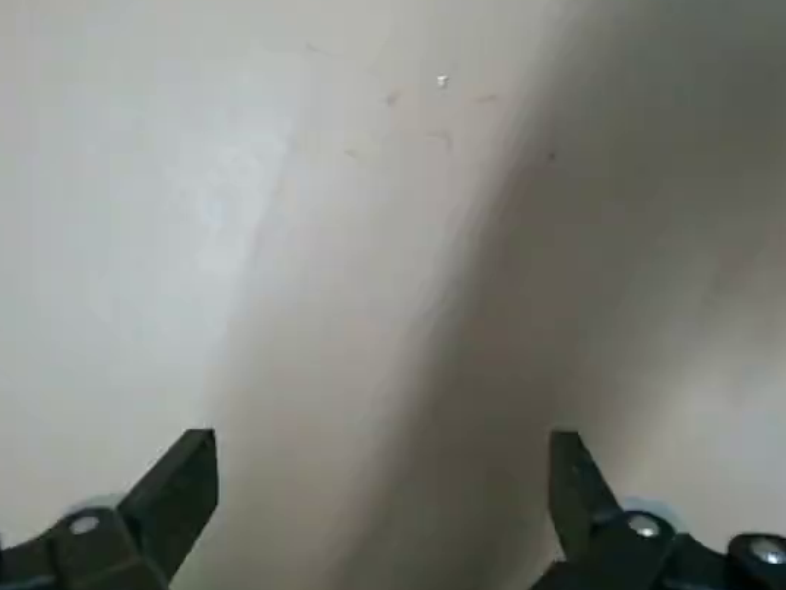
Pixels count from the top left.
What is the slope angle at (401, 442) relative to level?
0°
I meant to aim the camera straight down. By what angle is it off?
18°
